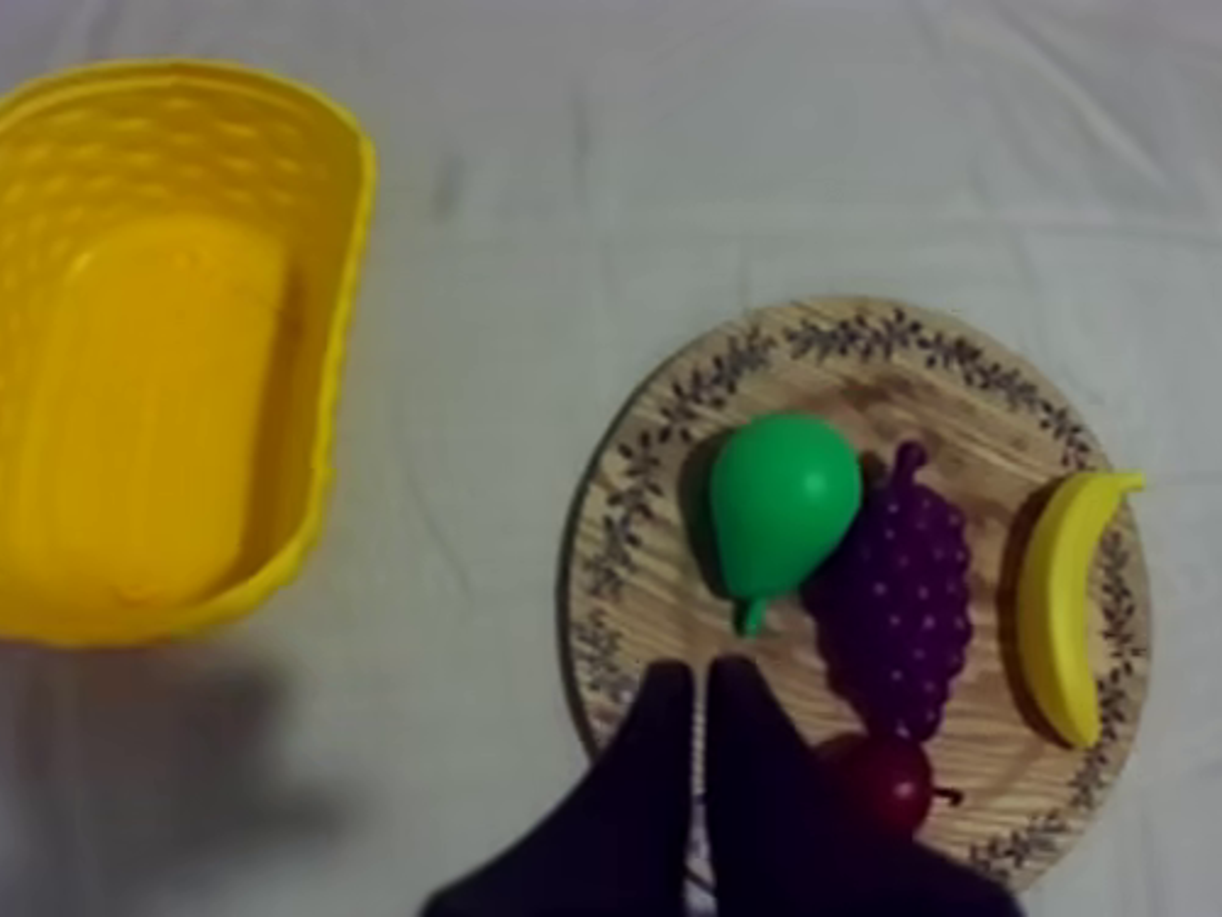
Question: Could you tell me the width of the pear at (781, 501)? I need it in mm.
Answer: 79mm

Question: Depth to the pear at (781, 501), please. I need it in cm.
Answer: 39.6cm

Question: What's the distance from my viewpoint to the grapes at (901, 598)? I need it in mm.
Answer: 410mm

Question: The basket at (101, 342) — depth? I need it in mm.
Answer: 388mm

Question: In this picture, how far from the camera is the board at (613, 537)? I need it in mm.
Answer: 424mm

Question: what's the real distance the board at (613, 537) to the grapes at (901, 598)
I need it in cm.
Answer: 13.2cm

